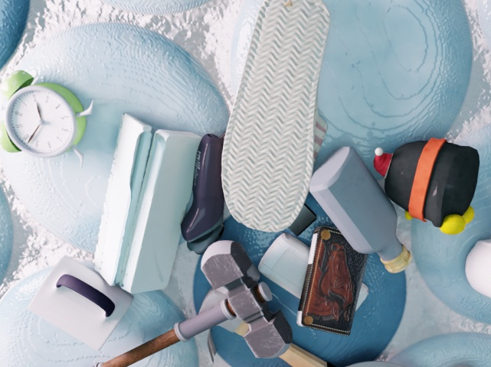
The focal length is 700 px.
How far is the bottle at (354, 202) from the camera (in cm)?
81.9
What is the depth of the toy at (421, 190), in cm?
80.3
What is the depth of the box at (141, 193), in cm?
82.8
